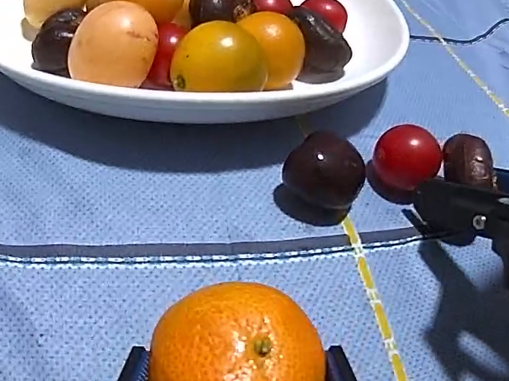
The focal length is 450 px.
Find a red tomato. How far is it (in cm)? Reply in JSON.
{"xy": [406, 157], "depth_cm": 18.0}
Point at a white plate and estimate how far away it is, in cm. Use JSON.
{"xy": [378, 32], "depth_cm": 24.0}
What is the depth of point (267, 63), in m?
0.18
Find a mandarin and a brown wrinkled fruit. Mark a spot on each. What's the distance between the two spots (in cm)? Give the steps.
Mandarin: at (239, 366), depth ≈ 9.8 cm
Brown wrinkled fruit: at (467, 154), depth ≈ 16.8 cm
Difference in the image plane ≈ 11.6 cm
Depth difference = 16.8 − 9.8 = 7.0 cm
Straight-line distance = √(difference in the image plane² + depth difference²) = √(11.6² + 7.0²) = 13.5 cm
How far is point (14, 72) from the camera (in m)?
0.15
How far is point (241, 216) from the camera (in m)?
0.17
